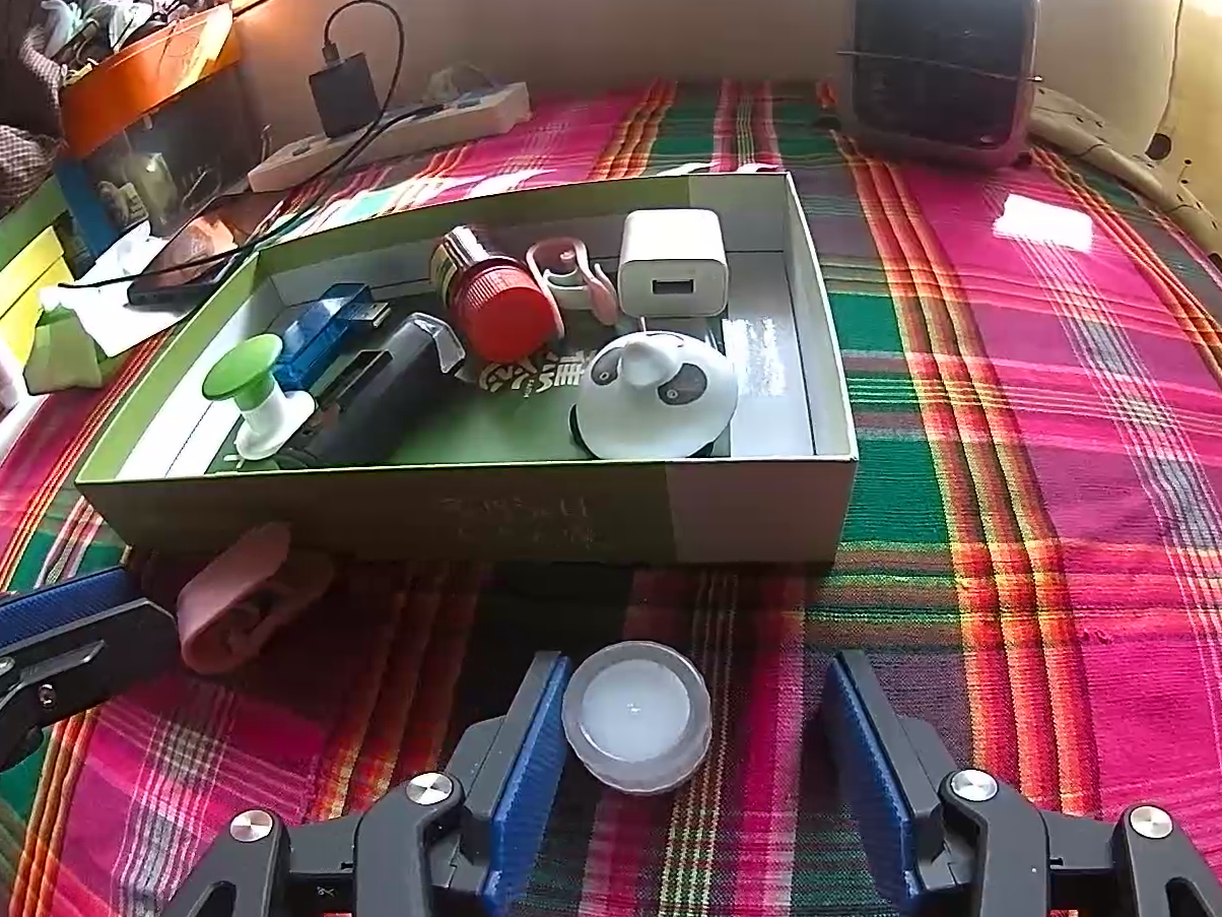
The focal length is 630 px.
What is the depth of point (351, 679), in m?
0.132
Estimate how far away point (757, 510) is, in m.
0.131
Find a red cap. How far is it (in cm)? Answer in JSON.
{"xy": [507, 316], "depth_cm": 18.1}
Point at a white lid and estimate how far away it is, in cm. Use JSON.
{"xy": [637, 719], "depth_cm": 10.9}
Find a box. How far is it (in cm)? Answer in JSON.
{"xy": [773, 500], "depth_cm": 12.8}
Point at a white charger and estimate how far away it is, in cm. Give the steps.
Location: (672, 257)
Edges: (618, 263), (727, 263)
Size in the image = 727 − 618 = 109 px
Real size ≈ 3.2 cm
Depth = focal length × real size / size in the image = 630 × 3.2 / 109 = 18.5 cm
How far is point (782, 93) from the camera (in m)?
0.412
